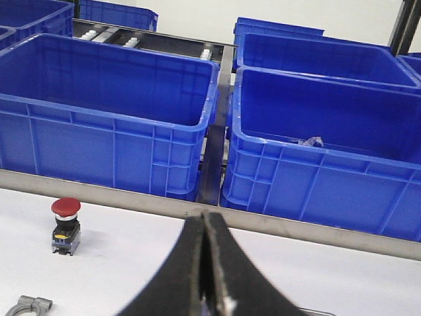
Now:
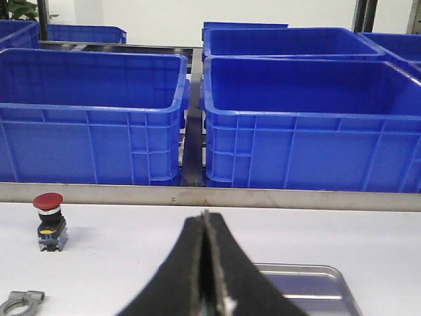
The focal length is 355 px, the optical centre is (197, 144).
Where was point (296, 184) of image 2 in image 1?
[312, 216]
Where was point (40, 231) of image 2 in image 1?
[54, 235]
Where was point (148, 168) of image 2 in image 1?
[166, 180]
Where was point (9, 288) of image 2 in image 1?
[19, 289]
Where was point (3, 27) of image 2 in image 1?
[39, 5]
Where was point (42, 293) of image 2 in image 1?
[50, 302]
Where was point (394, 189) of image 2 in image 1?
[412, 236]
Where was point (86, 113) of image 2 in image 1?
[113, 120]
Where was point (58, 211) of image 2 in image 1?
[75, 218]
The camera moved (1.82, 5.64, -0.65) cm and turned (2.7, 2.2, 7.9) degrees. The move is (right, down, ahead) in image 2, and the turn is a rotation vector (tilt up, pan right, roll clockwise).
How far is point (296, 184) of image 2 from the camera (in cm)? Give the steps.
In image 1: (312, 216)
Lens distortion: small
With the camera's turn undone = (312, 216) rotated by (-2.7, -2.2, -7.9) degrees = (308, 217)
Shift in y = 217 - 184 = 33 px
Pixels from centre = 217 - 144 = 73 px
Depth = (focal length * move down - pixels from centre * move ahead) / shift = (355 * 5.64 - 73 * (-0.65)) / 33 = (2002.2 - (-47.45)) / 33 = 2049.65 / 33 = 62.1 cm
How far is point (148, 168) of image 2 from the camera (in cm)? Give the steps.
In image 1: (166, 180)
Lens distortion: small
With the camera's turn undone = (166, 180) rotated by (-2.7, -2.2, -7.9) degrees = (158, 202)
Shift in y = 202 - 168 = 34 px
Pixels from centre = 202 - 144 = 58 px
Depth = (focal length * move down - pixels from centre * move ahead) / shift = (355 * 5.64 - 58 * (-0.65)) / 34 = (2002.2 - (-37.7)) / 34 = 2039.9 / 34 = 60.0 cm
